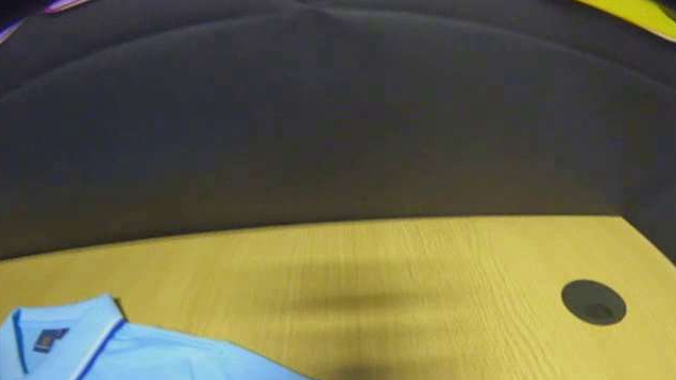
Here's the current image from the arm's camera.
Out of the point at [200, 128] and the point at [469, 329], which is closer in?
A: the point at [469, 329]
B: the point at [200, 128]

A: the point at [469, 329]

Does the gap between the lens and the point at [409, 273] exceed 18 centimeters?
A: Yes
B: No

A: Yes

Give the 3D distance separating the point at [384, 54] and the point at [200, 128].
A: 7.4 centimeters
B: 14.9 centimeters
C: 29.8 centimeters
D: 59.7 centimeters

B: 14.9 centimeters

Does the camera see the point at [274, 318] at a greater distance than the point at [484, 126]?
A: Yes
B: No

B: No

